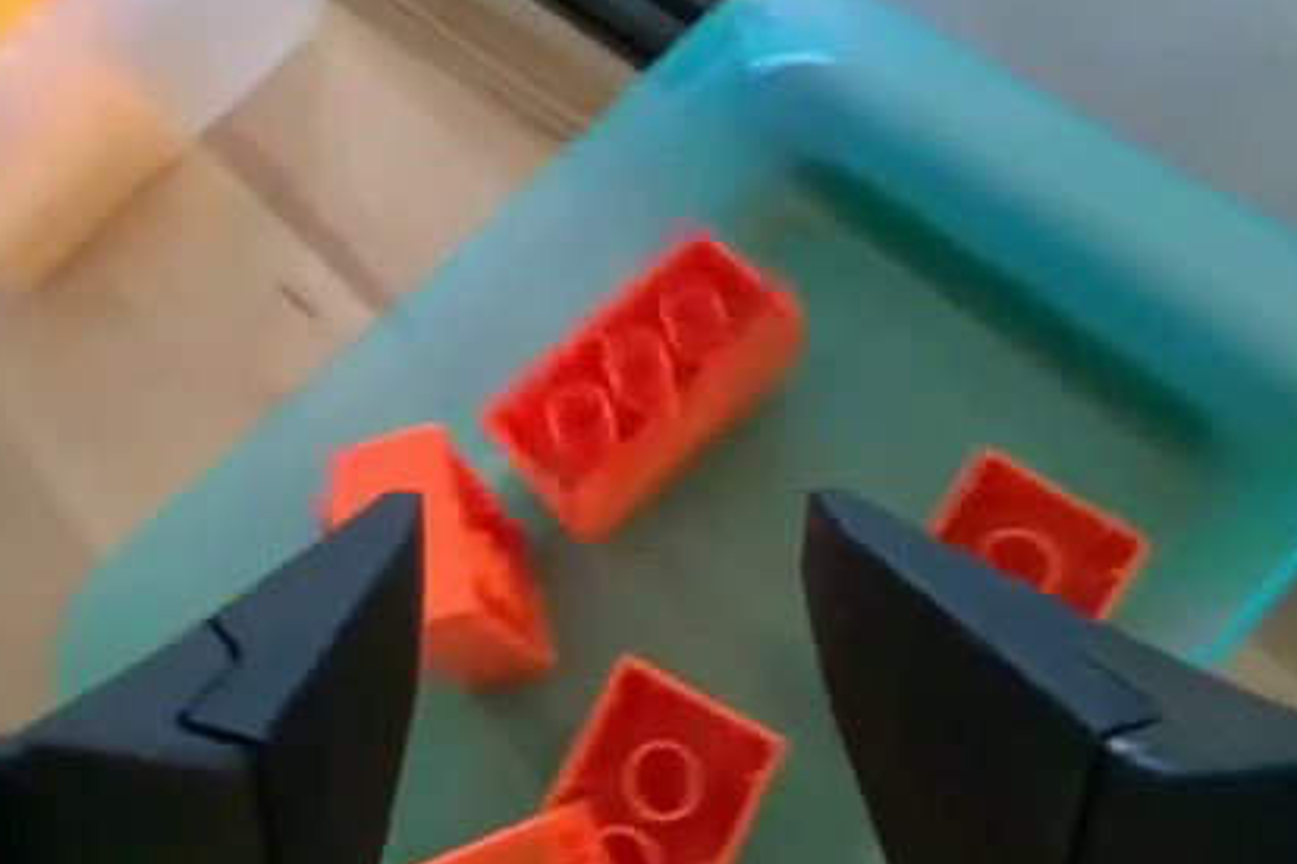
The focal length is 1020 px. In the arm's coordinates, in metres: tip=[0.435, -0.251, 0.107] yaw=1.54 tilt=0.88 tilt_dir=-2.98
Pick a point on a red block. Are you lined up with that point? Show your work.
Red block: at (673, 765)
Spot straight below the gripper: (691, 680)
Error right in the picture ≈ -0.004 m
Error up in the picture ≈ -0.013 m
Picture right, in the arm's axes = (cos(yaw), sin(yaw)) = (cos(1.54), sin(1.54)) = (0.031, 1.000)
Picture up, in the arm's axes = (-sin(yaw), cos(yaw)) = (-1.000, 0.031)
Move = error right · picture right + error up · picture up = -0.004 · (0.031, 1.000) + (-0.013) · (-1.000, 0.031) = (0.013, -0.004) m
New position = tip + move = (0.435, -0.251) + (0.013, -0.004) = (0.448, -0.255) m
Length of the move = √(0.013² + (-0.004)²) = 0.014 m
Lined up (within 0.02 m)? 0.014 < 0.02, so yes
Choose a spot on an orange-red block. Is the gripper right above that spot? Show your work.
Orange-red block: at (679, 353)
Spot straight below the gripper: (691, 680)
Error right in the picture ≈ 0.002 m
Error up in the picture ≈ 0.064 m
Picture right, in the arm's axes = (cos(yaw), sin(yaw)) = (cos(1.54), sin(1.54)) = (0.031, 1.000)
Picture up, in the arm's axes = (-sin(yaw), cos(yaw)) = (-1.000, 0.031)
Move = error right · picture right + error up · picture up = 0.002 · (0.031, 1.000) + 0.064 · (-1.000, 0.031) = (-0.064, 0.004) m
New position = tip + move = (0.435, -0.251) + (-0.064, 0.004) = (0.371, -0.247) m
Length of the move = √((-0.064)² + 0.004²) = 0.064 m
Lined up (within 0.02 m)? 0.064 ≥ 0.02, so no
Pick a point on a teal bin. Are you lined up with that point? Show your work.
Teal bin: at (1078, 318)
Spot straight below the gripper: (691, 680)
Error right in the picture ≈ 0.081 m
Error up in the picture ≈ 0.069 m
Picture right, in the arm's axes = (cos(yaw), sin(yaw)) = (cos(1.54), sin(1.54)) = (0.031, 1.000)
Picture up, in the arm's axes = (-sin(yaw), cos(yaw)) = (-1.000, 0.031)
Move = error right · picture right + error up · picture up = 0.081 · (0.031, 1.000) + 0.069 · (-1.000, 0.031) = (-0.066, 0.083) m
New position = tip + move = (0.435, -0.251) + (-0.066, 0.083) = (0.369, -0.168) m
Length of the move = √((-0.066)² + 0.083²) = 0.106 m
Lined up (within 0.02 m)? 0.106 ≥ 0.02, so no
